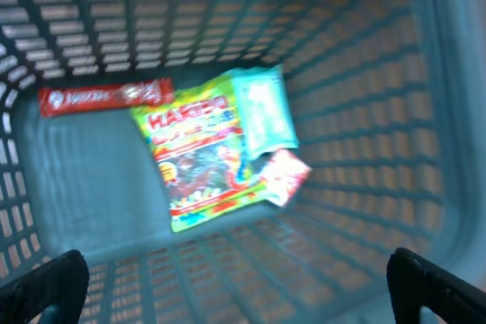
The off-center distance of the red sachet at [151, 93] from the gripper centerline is 11.1 cm left.
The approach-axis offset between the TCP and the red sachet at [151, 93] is 30.0 cm.
